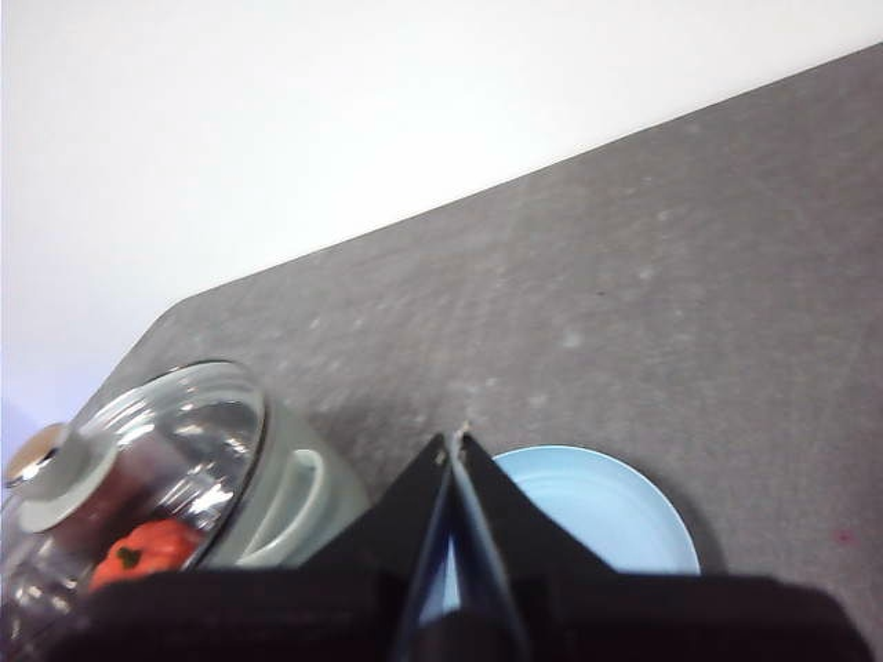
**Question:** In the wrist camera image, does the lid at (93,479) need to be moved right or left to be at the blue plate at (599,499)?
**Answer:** right

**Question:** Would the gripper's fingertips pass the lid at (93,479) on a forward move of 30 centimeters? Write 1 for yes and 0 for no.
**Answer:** 1

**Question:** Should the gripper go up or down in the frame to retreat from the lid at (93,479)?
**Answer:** up

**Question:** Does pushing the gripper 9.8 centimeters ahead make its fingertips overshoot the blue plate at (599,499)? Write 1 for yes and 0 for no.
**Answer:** 0

